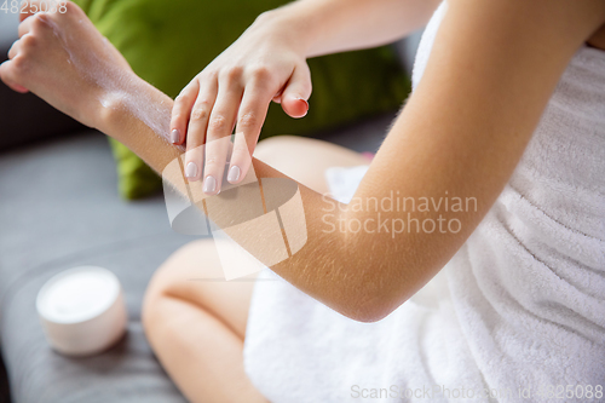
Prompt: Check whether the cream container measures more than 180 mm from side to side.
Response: no

